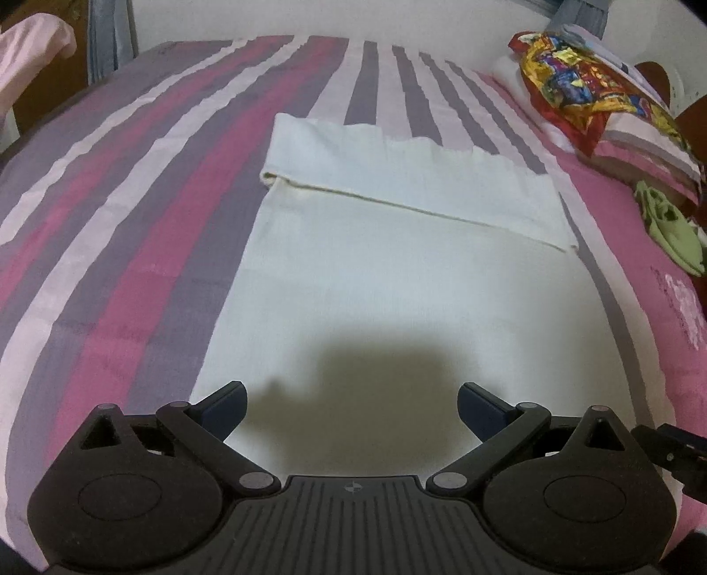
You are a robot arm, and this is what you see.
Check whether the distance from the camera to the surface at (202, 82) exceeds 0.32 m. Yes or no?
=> yes
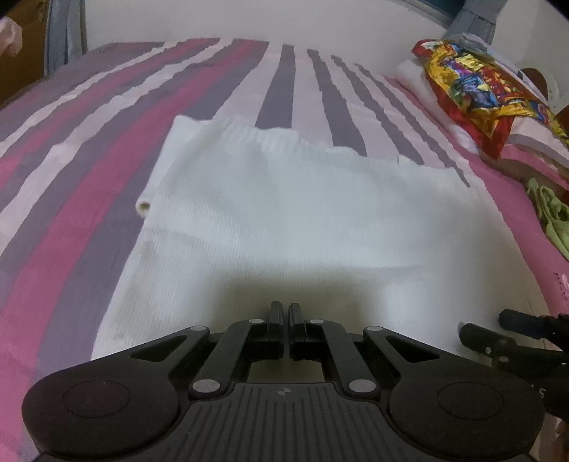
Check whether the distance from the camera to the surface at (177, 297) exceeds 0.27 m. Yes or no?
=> no
